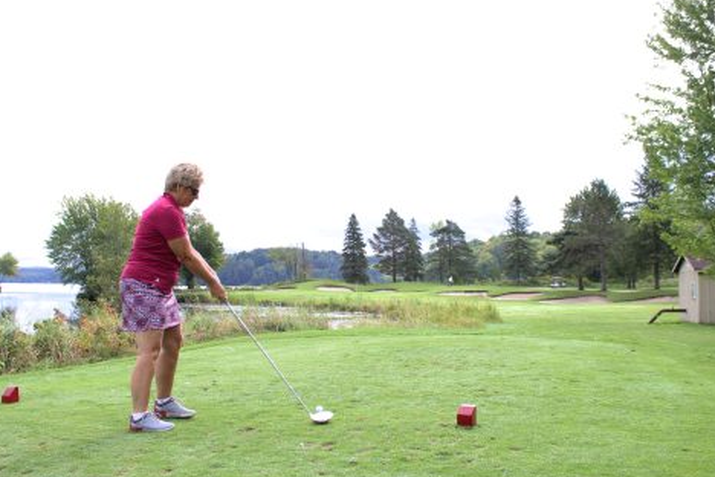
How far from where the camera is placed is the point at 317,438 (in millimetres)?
5087

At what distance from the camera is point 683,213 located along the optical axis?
16771 mm

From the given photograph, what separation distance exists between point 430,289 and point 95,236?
108 feet

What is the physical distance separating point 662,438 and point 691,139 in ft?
41.2

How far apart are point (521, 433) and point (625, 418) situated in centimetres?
132

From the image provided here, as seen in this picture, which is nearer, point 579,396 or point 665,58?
point 579,396

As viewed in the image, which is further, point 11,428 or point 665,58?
point 665,58

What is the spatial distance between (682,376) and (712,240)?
9.77 m

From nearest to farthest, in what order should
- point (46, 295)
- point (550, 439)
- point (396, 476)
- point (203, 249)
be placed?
point (396, 476) < point (550, 439) < point (46, 295) < point (203, 249)

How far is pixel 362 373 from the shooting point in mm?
8294

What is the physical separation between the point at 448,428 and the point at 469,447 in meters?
0.54

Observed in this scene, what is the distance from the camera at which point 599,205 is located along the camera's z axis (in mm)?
64870

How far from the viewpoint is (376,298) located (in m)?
41.6

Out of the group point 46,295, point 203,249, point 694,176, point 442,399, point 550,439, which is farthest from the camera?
point 203,249

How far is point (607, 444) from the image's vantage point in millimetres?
5018

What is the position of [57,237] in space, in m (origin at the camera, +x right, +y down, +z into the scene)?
(-27.60, -0.08, 59.43)

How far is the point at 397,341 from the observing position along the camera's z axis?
40.8ft

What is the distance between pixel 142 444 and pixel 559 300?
1822 inches

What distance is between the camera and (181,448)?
4877 mm

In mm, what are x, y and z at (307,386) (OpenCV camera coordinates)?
(-570, 1684, 7452)

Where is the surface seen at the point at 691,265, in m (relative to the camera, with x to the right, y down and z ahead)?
(13.36, 1.06, 25.94)

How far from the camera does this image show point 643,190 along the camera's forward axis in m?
67.6

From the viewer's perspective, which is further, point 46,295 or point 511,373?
point 46,295
